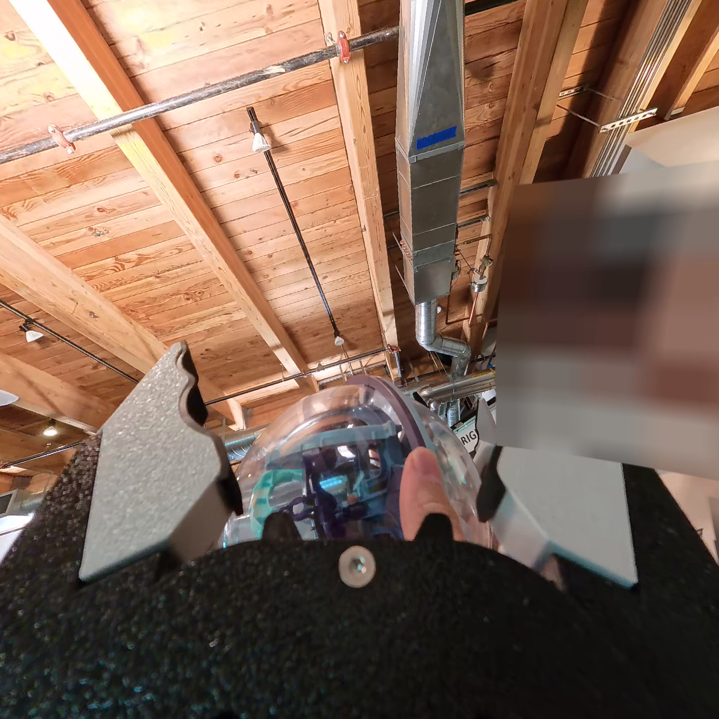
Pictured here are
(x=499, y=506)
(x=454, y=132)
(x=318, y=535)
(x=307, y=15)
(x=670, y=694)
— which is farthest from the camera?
(x=307, y=15)

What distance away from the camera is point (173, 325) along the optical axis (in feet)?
10.350

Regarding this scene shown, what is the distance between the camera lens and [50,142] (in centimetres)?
141.1

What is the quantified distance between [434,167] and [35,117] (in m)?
2.286

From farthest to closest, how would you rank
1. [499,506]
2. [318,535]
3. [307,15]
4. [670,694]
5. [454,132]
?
[307,15]
[454,132]
[318,535]
[499,506]
[670,694]

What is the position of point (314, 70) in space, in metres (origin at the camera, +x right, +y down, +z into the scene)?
(-0.278, -1.763, 1.843)

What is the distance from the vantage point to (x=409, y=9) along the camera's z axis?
120.3 cm

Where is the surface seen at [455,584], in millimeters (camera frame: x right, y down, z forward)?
(15, 36, 48)

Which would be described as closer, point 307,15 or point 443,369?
point 307,15

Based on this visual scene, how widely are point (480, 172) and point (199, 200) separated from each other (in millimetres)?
2304

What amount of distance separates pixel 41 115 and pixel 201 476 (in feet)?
9.228

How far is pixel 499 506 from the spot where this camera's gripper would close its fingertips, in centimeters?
10.2

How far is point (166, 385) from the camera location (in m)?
0.096

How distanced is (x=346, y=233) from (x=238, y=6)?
148.4 cm

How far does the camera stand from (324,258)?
2.942m

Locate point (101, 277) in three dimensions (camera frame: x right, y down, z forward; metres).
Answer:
(-2.189, -0.694, 2.557)

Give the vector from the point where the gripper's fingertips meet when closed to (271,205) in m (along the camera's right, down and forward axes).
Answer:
(-0.706, -1.223, 2.263)

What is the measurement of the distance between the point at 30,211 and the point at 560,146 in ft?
13.523

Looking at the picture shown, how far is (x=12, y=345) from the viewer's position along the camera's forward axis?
2.893 metres

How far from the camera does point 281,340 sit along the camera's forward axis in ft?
10.783

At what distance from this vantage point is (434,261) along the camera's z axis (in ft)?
7.283

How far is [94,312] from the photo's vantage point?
8.370 ft

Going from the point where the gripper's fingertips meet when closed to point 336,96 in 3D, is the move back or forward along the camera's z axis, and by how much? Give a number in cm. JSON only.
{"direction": "forward", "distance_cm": 181.1}

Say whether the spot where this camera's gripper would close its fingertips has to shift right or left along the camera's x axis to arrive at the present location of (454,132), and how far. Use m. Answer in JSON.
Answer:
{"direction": "right", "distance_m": 0.486}

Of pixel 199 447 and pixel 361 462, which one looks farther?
pixel 361 462

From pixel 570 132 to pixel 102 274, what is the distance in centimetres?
411.9

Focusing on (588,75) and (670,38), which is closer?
(670,38)
